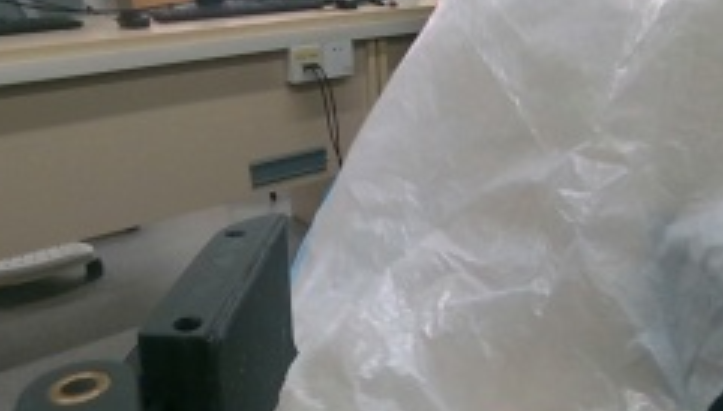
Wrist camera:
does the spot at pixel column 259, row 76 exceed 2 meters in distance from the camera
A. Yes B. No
B
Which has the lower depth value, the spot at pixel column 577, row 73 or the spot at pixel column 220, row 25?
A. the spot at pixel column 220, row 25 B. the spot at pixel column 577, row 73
B
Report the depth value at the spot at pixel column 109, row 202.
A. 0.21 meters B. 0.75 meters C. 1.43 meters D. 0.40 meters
C
